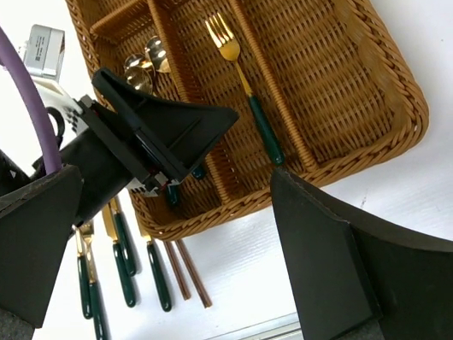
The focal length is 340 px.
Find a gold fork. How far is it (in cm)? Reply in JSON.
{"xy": [222, 35], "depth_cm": 39.0}
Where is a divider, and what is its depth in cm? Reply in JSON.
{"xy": [308, 159], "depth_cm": 29.8}
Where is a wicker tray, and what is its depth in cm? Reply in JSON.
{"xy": [328, 73], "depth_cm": 35.0}
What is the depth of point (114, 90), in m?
0.239
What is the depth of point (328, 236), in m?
0.089
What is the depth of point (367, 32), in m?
0.293
